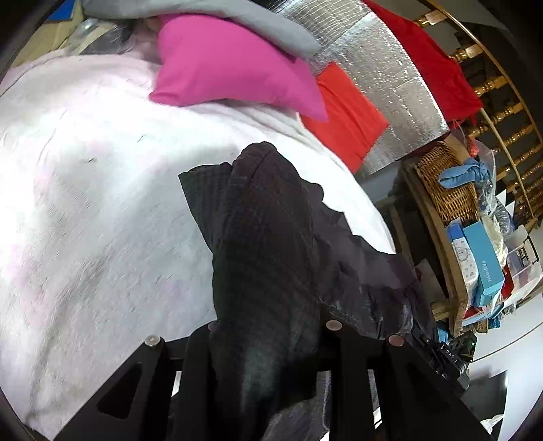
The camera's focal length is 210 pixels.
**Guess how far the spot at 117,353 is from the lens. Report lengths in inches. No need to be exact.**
about 4 inches

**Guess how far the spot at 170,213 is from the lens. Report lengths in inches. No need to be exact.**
about 7 inches

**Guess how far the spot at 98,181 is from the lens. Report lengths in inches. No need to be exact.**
about 6 inches

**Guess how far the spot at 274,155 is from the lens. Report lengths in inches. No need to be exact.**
about 5 inches

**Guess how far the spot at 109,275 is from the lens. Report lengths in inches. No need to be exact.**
about 5 inches

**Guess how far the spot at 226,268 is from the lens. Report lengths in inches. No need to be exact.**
about 3 inches

